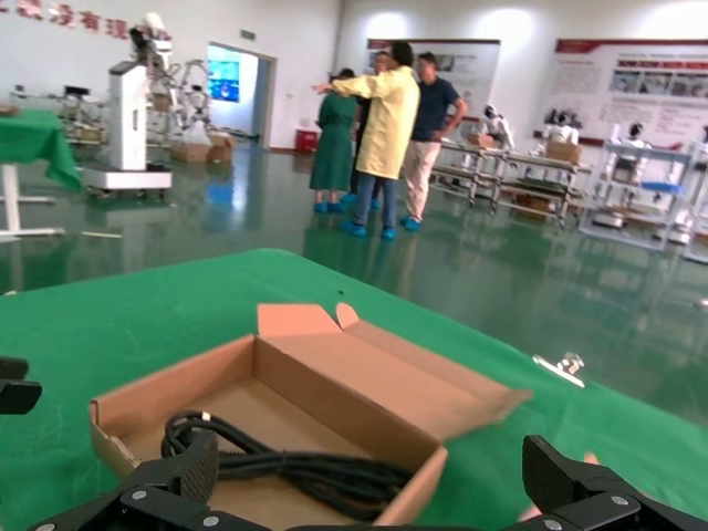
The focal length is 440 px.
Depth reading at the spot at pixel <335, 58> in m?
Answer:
approx. 6.49 m
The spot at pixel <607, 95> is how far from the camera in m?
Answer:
approx. 4.81 m
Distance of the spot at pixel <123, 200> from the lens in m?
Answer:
approx. 3.57 m
